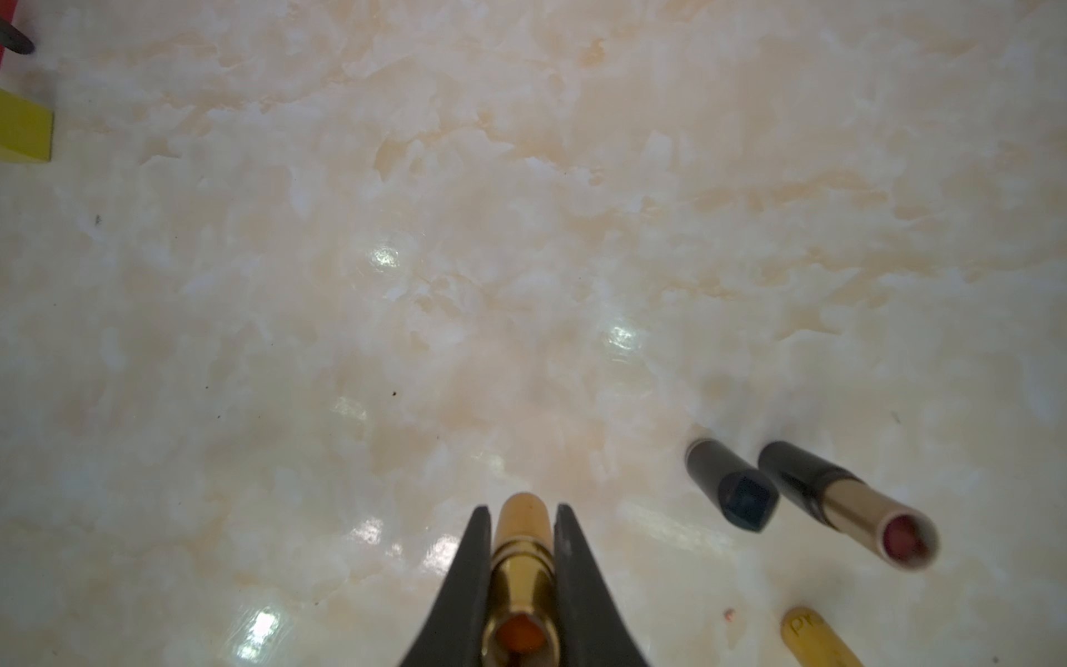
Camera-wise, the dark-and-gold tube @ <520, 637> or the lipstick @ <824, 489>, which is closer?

The dark-and-gold tube.

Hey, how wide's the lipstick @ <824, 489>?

0.017 m.

